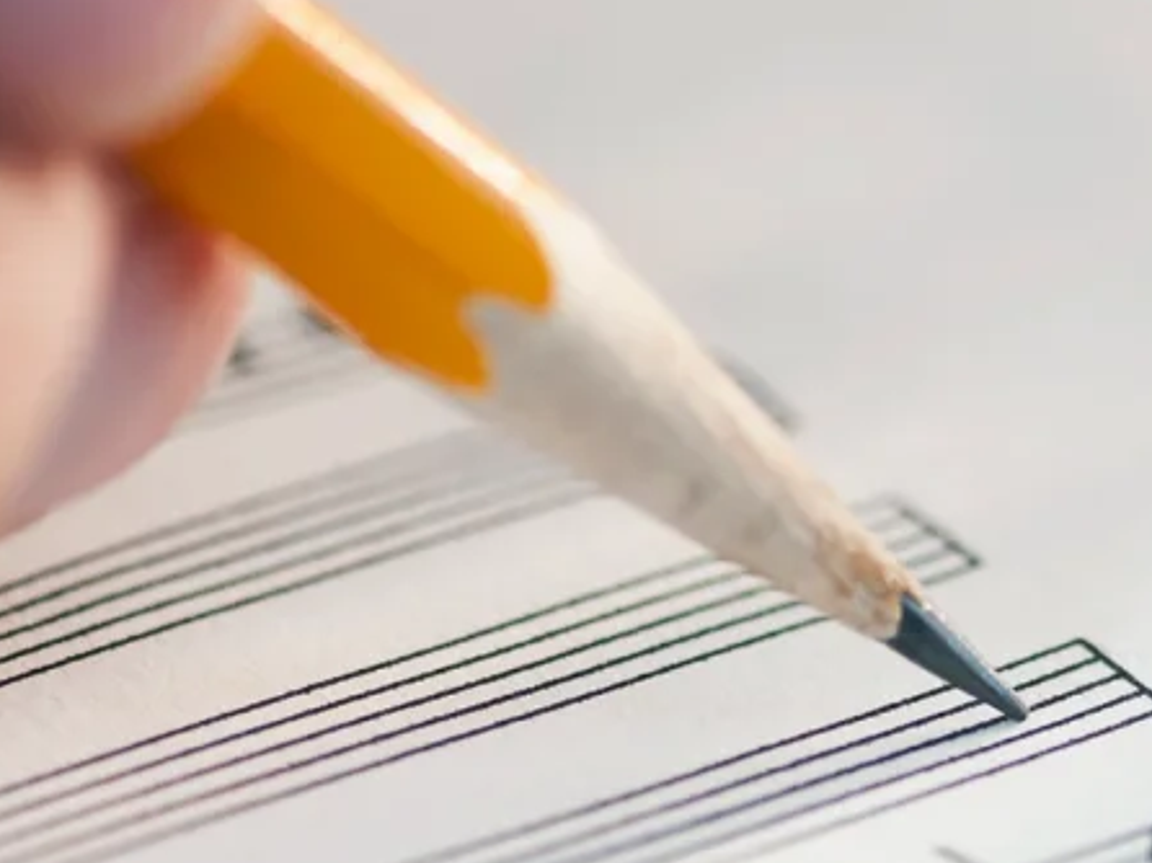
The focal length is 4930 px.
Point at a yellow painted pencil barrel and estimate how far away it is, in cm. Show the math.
Location: (520, 316)
Endpoints: (226, 83), (1021, 711)
Size in pixels = sqrt((1021 - 226)^2 + (711 - 83)^2) = 1013 px
True size ≈ 4.0 cm
Depth = focal length * true size / size in pixels = 4930 * 4.0 / 1013 = 19.5 cm
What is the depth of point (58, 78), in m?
0.186
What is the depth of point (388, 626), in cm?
22.1
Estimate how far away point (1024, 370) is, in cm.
23.7
